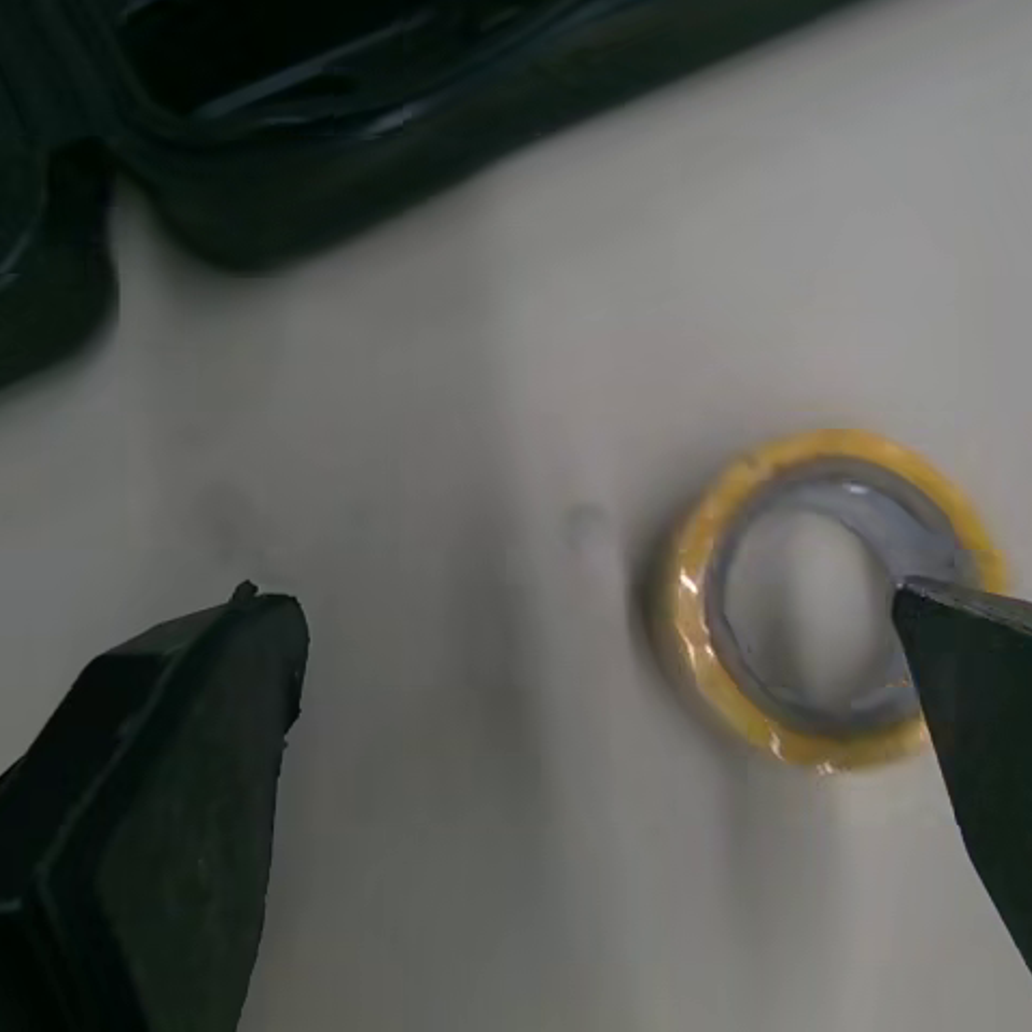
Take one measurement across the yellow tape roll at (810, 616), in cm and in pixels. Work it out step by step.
True span: about 4.8 cm
Opposite edges: (747, 745), (895, 445)
Span in pixels = sqrt((895 - 747)^2 + (745 - 445)^2) = 335 px
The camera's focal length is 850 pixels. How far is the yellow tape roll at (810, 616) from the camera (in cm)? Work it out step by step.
Depth = focal length * true span / span in pixels = 850 * 4.8 / 335 = 12.2 cm
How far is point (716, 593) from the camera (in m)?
0.114
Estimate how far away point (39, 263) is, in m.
0.109
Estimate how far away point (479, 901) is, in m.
0.115
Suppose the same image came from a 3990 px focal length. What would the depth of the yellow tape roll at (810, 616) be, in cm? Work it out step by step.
Depth = focal length * true span / span in pixels = 3990 * 4.8 / 335 = 57.2 cm
